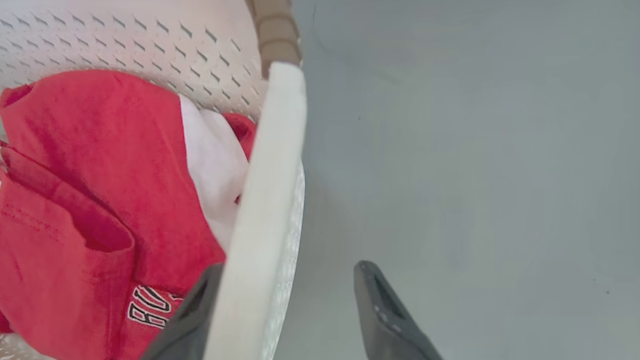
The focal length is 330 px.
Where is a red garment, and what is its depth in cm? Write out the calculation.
Location: (92, 245)
Edge pixels: (52, 356), (144, 81)
Apparent size = √((144 − 52)² + (356 − 81)²) = 290 px
Real size ≈ 16.0 cm
Distance from the camera = focal length × real size ÷ apparent size = 330 × 16.0 ÷ 290 = 18.2 cm
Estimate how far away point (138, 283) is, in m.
0.181
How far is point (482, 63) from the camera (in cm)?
22.0
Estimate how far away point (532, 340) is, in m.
0.201
